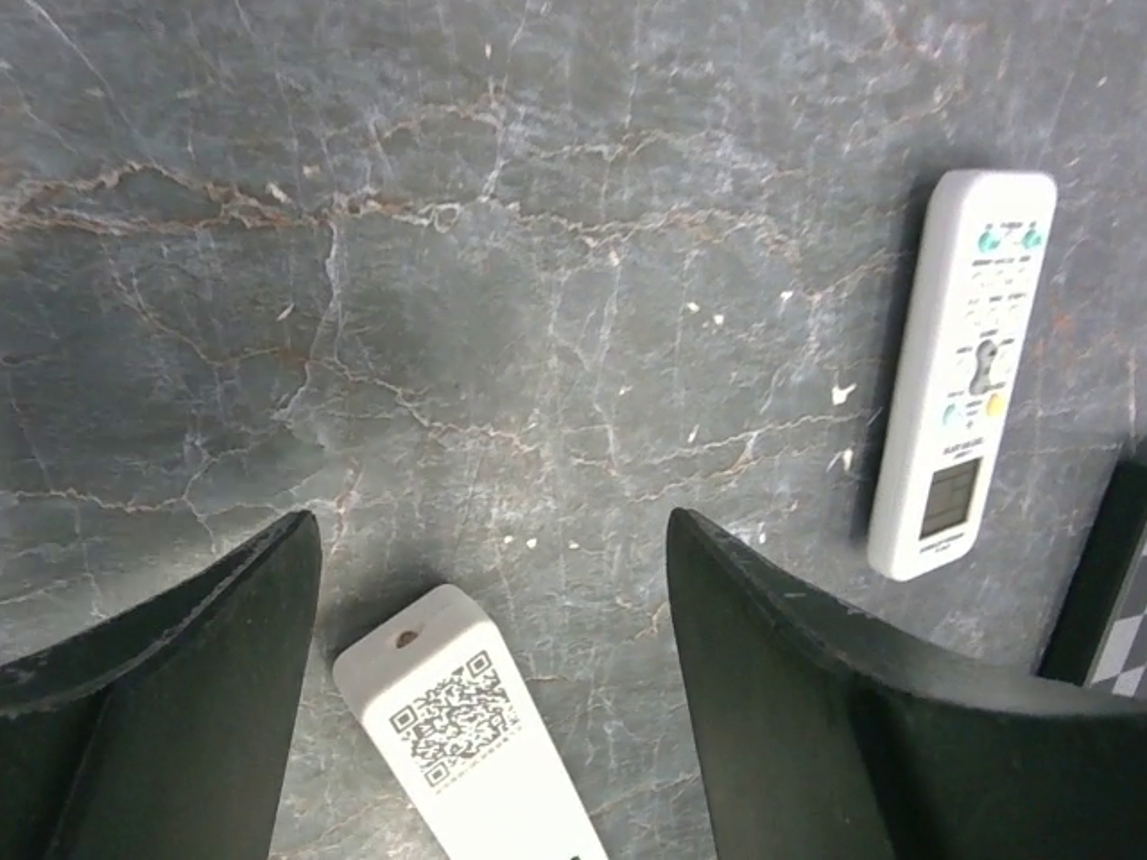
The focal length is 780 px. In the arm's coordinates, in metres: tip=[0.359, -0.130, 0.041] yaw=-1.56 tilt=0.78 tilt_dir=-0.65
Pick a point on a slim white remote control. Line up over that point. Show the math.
Slim white remote control: pixel (993, 205)
Going straight down, the gripper lands at: (423, 483)
Gap right in the picture ≈ 0.171 m
Gap up in the picture ≈ 0.058 m
Picture right, in the arm's axes = (cos(yaw), sin(yaw)) = (cos(-1.56), sin(-1.56)) = (0.011, -1.000)
Picture up, in the arm's axes = (-sin(yaw), cos(yaw)) = (1.000, 0.011)
Move = gap right * picture right + gap up * picture up = 0.171 * (0.011, -1.000) + 0.058 * (1.000, 0.011) = (0.060, -0.170) m
Target = tip + move = (0.359, -0.130) + (0.060, -0.170) = (0.419, -0.300) m
Length of the move = sqrt(0.060^2 + (-0.170)^2) = 0.180 m
Lined up before moving (within 0.02 m)? 0.180 >= 0.02, so no
